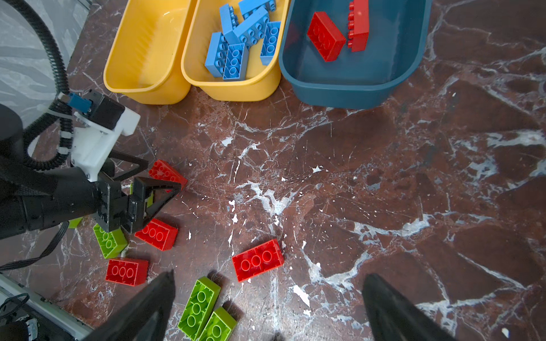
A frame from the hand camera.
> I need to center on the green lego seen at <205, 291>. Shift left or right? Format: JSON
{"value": "left"}
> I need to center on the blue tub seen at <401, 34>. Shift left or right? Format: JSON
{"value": "right"}
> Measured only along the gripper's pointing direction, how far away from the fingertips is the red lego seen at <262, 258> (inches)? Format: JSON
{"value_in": 4.6}
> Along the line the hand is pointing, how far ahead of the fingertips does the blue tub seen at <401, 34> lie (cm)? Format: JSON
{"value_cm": 26.4}
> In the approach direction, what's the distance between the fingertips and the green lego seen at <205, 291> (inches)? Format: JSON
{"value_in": 4.3}
